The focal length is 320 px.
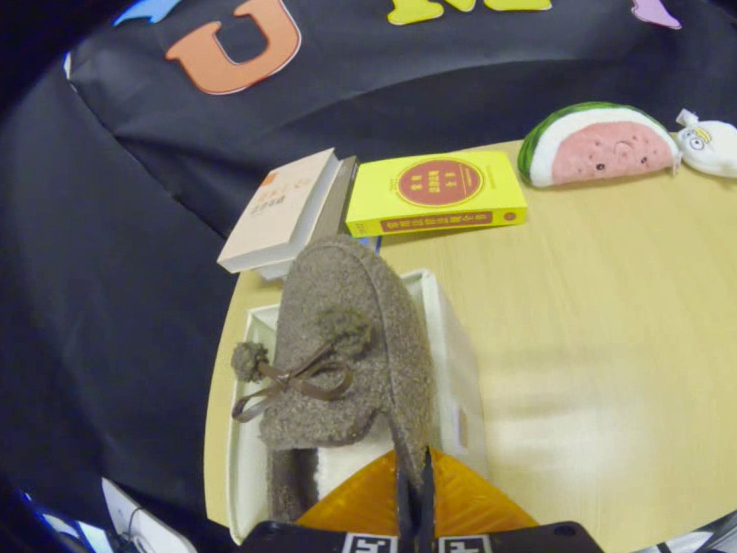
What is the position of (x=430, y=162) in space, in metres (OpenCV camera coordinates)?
(0.098, -0.229, 0.522)

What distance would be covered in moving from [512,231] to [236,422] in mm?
443

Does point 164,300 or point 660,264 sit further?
point 164,300

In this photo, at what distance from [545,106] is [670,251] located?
48.8 centimetres

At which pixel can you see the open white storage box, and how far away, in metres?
(449, 343), 0.219 metres

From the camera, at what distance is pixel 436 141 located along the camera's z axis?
0.689 meters

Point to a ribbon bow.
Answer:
[291, 381]

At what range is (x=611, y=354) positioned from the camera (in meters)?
0.264

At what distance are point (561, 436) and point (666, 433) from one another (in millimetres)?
123

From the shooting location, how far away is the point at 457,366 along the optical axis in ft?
0.737

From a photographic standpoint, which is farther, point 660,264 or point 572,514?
point 660,264

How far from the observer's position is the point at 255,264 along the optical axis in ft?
1.611

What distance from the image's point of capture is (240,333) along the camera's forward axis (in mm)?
534

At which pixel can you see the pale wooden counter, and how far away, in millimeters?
(639, 343), 254 millimeters

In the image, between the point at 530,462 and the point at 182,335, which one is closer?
the point at 530,462

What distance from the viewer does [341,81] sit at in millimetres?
583

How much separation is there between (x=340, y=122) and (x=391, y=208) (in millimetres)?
379

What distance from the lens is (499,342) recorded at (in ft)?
1.101

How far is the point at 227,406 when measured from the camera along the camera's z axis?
1.449 ft

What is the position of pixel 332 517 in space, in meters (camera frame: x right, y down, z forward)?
(-0.017, 0.086, 0.074)
